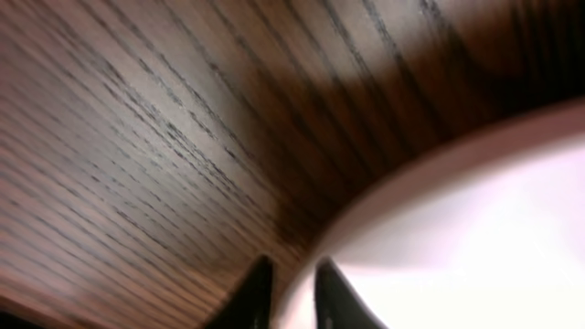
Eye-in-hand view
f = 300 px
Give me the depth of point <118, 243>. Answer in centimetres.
About 10.4 cm.
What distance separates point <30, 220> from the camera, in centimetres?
About 9.6 cm.
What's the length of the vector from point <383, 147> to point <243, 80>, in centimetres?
About 4.3 cm.
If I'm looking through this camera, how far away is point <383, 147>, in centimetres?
About 8.5 cm.
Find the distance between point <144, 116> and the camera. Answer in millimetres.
About 78 mm.
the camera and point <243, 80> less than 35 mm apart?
No.
